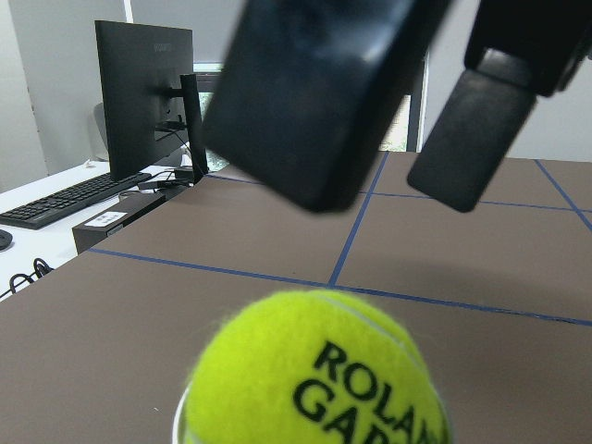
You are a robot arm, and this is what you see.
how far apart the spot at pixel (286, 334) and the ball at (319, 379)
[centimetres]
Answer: 1.5 centimeters
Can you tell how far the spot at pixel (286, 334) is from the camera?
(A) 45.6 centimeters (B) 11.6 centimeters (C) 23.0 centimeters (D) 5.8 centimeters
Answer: (B)
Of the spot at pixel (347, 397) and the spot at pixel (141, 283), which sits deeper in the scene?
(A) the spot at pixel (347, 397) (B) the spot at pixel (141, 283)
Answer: (B)
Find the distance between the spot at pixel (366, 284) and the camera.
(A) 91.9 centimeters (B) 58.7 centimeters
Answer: (B)
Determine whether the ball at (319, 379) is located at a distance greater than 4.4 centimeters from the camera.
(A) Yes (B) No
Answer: (A)
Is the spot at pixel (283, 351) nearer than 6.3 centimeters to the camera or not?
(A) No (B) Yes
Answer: (A)
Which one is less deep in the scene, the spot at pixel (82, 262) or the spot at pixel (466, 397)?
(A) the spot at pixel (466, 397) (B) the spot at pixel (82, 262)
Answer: (A)
